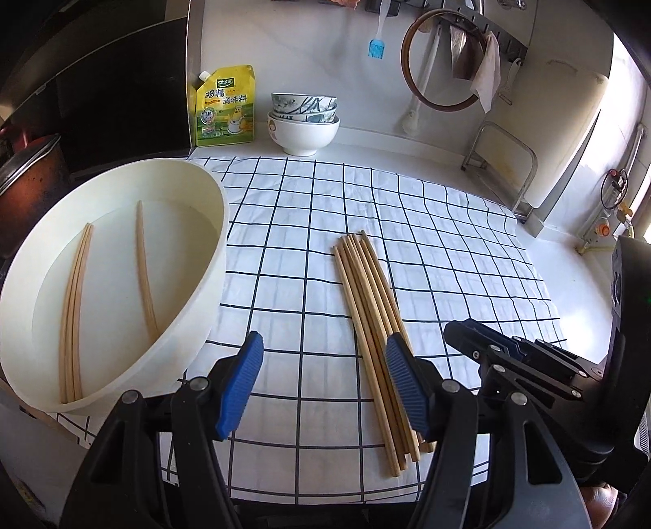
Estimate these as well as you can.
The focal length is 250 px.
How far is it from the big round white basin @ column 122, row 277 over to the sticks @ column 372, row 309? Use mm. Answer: 248 millimeters
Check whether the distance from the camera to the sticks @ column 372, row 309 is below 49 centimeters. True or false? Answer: true
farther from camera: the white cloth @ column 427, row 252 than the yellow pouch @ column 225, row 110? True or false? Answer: false
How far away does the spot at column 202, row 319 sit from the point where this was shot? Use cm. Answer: 15.1 centimeters
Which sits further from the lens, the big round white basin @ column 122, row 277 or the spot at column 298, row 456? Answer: the big round white basin @ column 122, row 277
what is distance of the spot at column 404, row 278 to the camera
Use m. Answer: 0.271 meters
